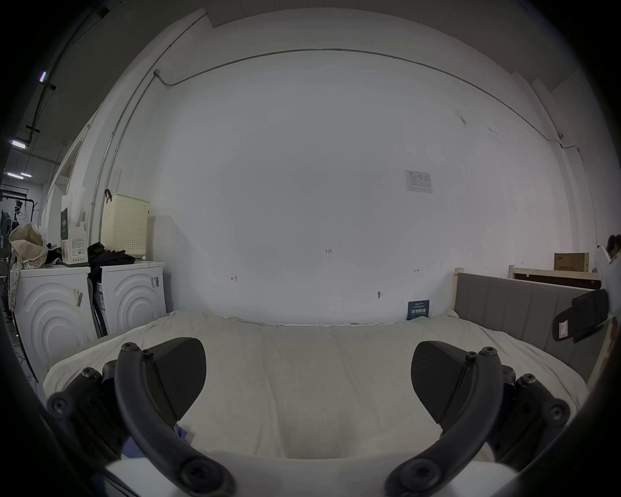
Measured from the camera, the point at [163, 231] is 1238 mm away.
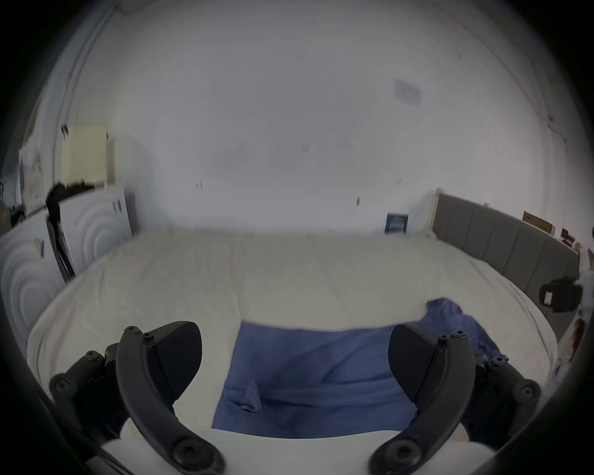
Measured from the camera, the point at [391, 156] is 907 mm away.
